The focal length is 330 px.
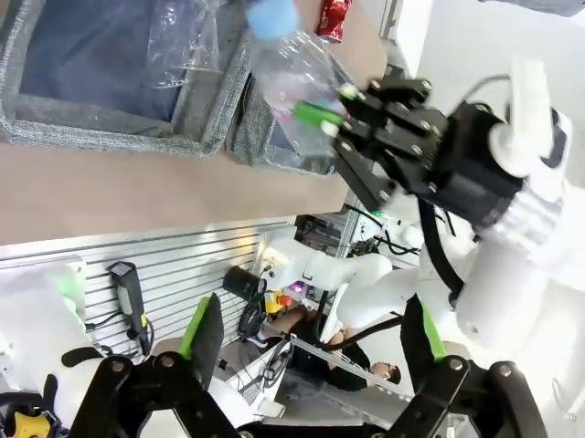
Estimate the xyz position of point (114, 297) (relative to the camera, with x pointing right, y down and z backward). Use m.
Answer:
(-0.354, 0.145, -0.572)

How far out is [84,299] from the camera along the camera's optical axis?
502 mm

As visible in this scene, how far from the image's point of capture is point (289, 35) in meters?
0.19

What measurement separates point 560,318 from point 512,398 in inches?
124.62

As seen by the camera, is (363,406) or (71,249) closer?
(71,249)

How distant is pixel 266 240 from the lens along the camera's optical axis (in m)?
1.06

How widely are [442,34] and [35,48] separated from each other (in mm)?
3402

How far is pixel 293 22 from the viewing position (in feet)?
0.60

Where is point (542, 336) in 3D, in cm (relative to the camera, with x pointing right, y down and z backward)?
(229.2, 104.9, -235.6)

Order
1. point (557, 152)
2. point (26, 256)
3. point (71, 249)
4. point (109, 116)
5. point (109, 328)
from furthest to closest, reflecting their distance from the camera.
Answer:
1. point (109, 328)
2. point (71, 249)
3. point (26, 256)
4. point (109, 116)
5. point (557, 152)

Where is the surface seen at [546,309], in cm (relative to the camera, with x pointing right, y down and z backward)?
(245.5, 84.7, -252.6)

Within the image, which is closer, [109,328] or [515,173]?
[515,173]

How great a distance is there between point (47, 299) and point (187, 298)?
43.9 cm

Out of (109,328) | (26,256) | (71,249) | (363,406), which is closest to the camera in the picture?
(26,256)

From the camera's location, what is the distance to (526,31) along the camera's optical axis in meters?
2.19

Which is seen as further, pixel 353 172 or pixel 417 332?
pixel 353 172

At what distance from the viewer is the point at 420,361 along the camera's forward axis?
115 mm

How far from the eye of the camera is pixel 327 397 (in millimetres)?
2735

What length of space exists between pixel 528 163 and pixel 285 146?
0.53m

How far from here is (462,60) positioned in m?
2.75

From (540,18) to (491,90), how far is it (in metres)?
0.97

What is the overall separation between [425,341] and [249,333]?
1105mm

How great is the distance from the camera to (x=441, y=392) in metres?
0.09
